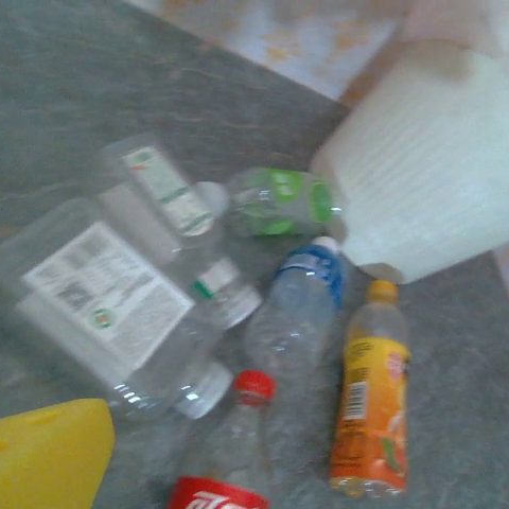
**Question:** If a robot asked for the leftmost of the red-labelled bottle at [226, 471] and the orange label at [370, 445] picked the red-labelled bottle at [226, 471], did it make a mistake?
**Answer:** no

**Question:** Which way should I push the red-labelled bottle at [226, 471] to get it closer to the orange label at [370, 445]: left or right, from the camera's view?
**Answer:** right

